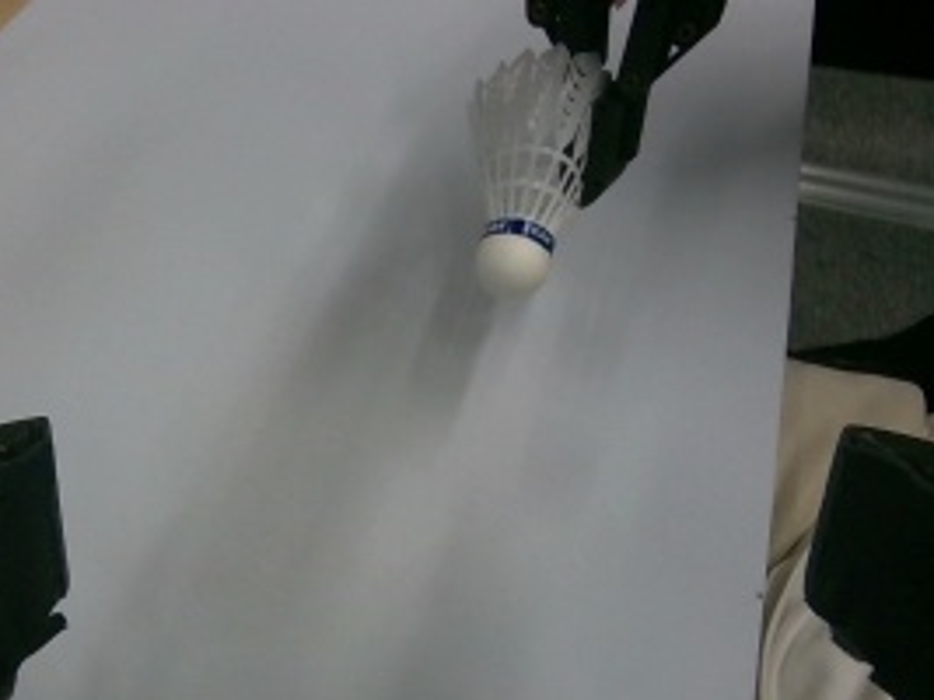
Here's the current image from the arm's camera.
Estimate the white plastic shuttlecock's real width, not how big it looks in the image. Answer in centimeters. Digits only.
Answer: 3.5
Sanity check: how long is the white plastic shuttlecock really (centimeters)? Digits only.
Answer: 8.5
What depth does the camera see the white plastic shuttlecock at (centimeters)? Digits only.
Answer: 26.0
